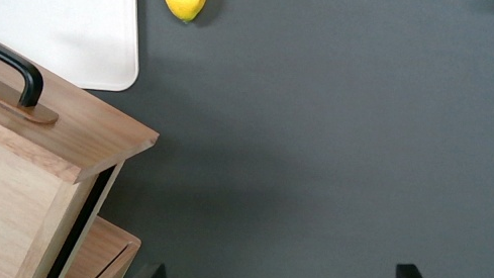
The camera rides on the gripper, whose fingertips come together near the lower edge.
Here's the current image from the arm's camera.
How far back from the lens is the handle located at x=30, y=74?
A) 14.5 cm
B) 29.8 cm
C) 61.6 cm
D) 7.0 cm
B
Is the handle located at x=30, y=74 right of the gripper or left of it?
A) right
B) left
B
